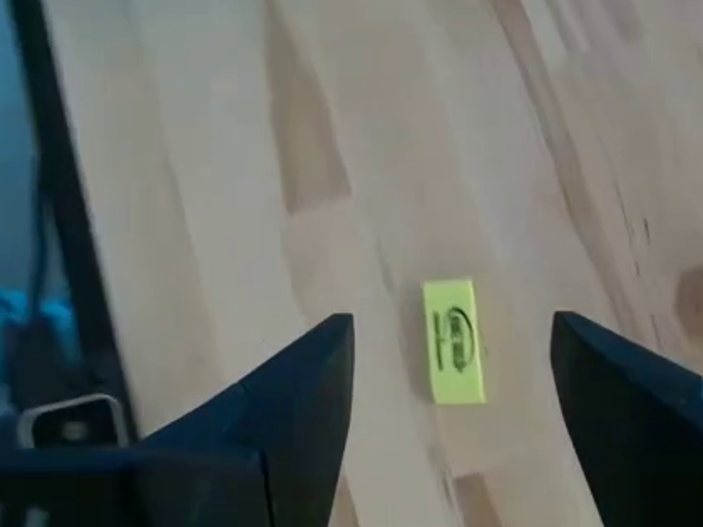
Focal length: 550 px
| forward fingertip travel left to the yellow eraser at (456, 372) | 0.09 metres |
